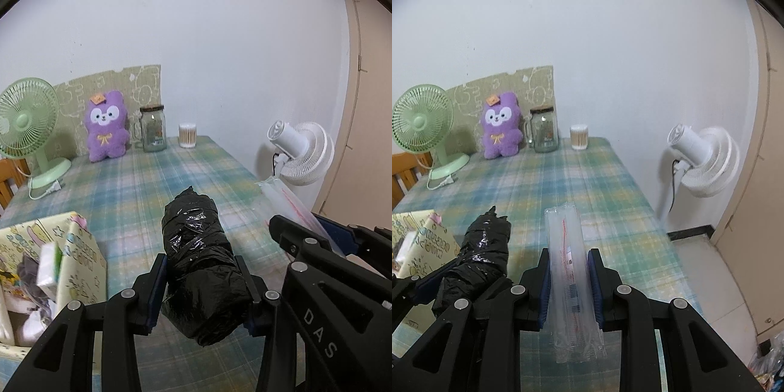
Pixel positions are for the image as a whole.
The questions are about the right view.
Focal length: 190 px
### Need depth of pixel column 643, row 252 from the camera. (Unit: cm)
25.8 cm.

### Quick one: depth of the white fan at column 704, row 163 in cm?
55.9 cm.

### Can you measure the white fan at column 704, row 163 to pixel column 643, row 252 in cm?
49.1 cm.

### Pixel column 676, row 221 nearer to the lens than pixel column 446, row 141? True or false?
False.

